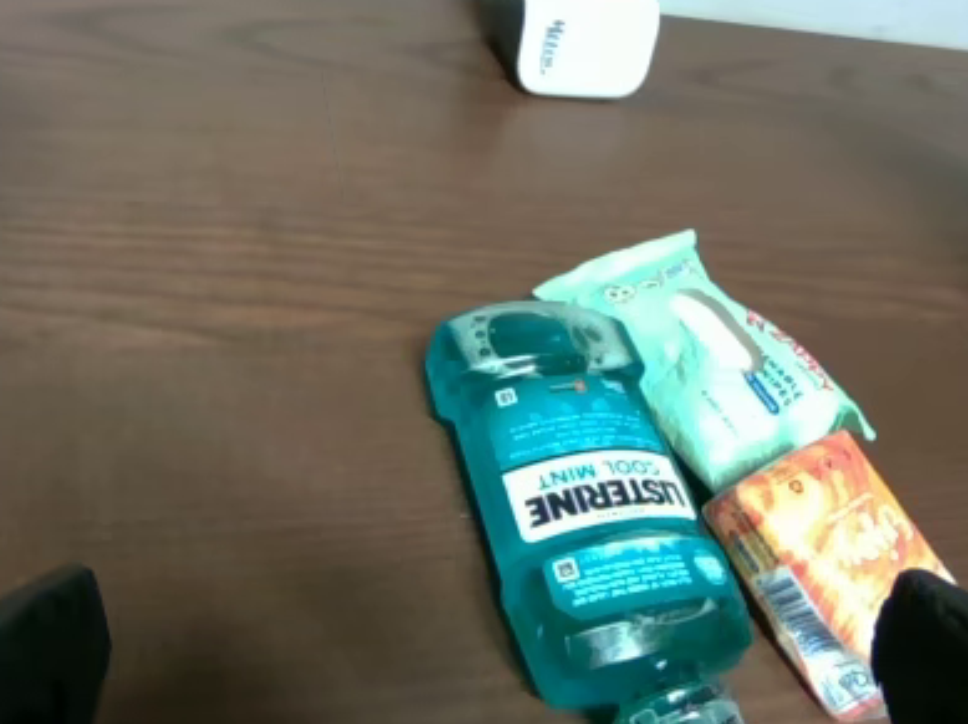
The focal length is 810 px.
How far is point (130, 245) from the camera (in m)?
0.322
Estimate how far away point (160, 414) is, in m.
0.267
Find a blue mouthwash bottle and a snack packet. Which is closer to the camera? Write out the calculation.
Blue mouthwash bottle: at (620, 593), depth ≈ 21.1 cm
Snack packet: at (819, 538), depth ≈ 23.7 cm
Comparison: 21.1 < 23.7
Closer: blue mouthwash bottle
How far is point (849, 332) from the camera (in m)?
0.384
